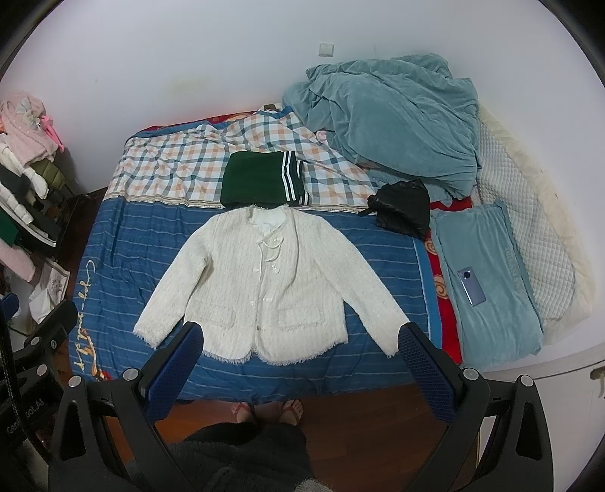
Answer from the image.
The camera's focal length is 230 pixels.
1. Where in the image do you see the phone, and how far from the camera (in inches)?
(x=471, y=285), 27.1in
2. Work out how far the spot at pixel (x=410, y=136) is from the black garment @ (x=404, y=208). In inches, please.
11.8in
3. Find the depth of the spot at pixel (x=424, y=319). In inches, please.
26.4in
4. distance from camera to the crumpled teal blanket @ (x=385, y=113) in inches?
30.0in
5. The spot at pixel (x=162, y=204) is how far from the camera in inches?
33.2in
